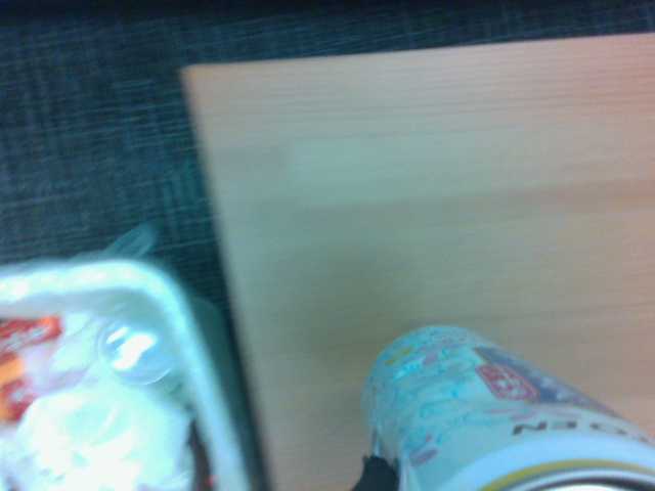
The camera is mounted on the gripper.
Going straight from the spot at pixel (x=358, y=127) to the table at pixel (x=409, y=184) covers 3.3 centimetres.
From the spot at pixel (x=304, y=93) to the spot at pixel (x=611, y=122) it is 13.6 centimetres.
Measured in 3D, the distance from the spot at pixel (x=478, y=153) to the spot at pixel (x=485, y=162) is 0.5 centimetres.
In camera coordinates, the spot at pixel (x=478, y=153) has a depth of 27.1 centimetres.
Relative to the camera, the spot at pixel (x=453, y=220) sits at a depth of 26.8 centimetres.
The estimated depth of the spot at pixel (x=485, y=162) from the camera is 27.1 centimetres.
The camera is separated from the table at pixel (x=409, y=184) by 26.7 centimetres.
